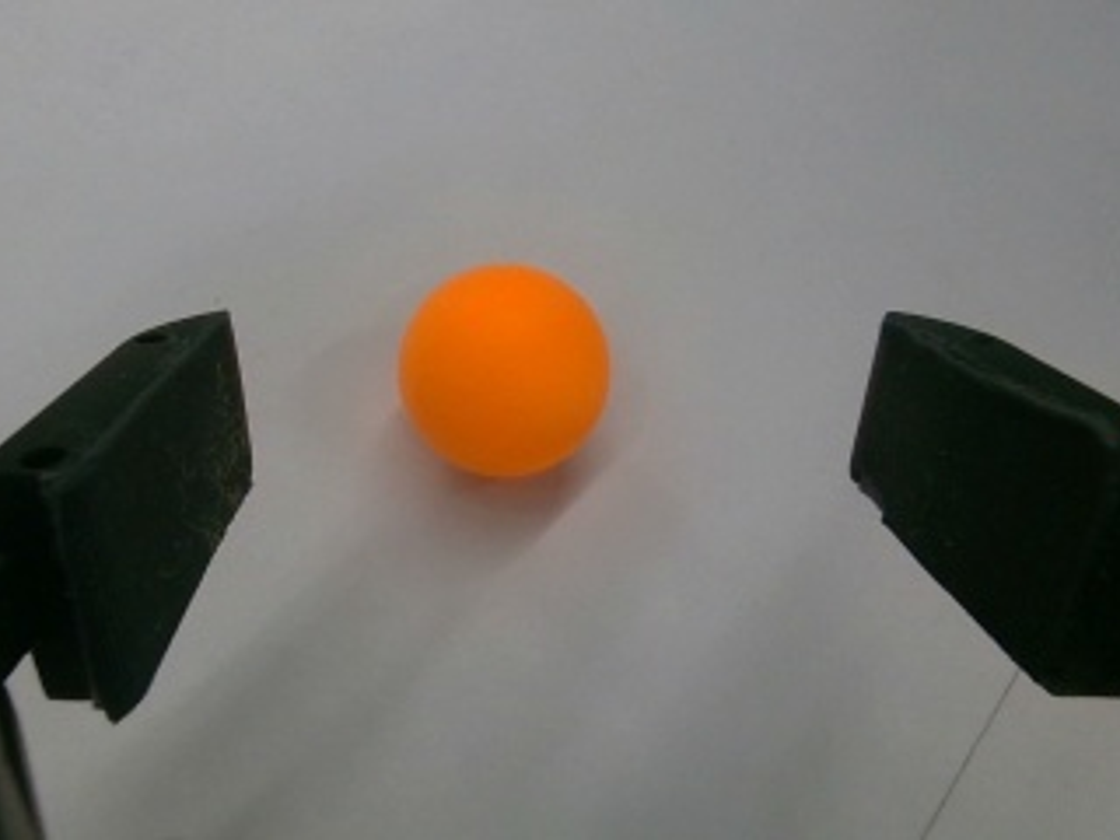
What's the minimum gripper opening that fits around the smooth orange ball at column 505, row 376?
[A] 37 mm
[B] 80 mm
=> A
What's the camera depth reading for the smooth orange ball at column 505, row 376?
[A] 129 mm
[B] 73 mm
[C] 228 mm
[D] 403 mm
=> A
